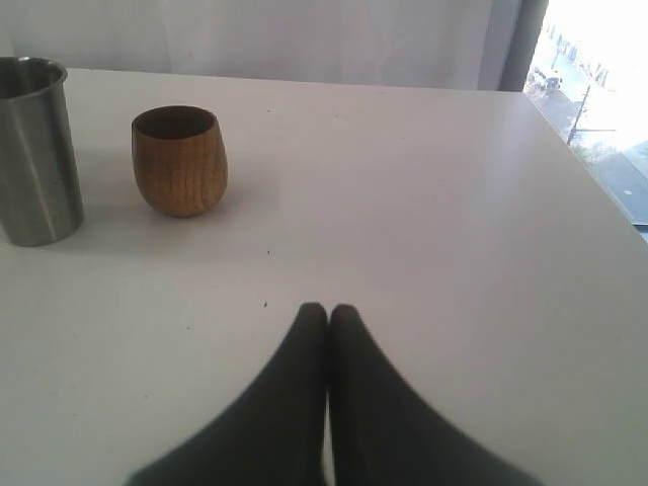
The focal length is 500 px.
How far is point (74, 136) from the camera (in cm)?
57.3
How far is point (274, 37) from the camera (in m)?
0.750
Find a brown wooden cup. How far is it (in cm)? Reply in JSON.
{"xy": [180, 161], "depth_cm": 41.8}
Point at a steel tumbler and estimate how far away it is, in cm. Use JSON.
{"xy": [36, 153], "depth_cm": 36.4}
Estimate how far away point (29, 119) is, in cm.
34.7
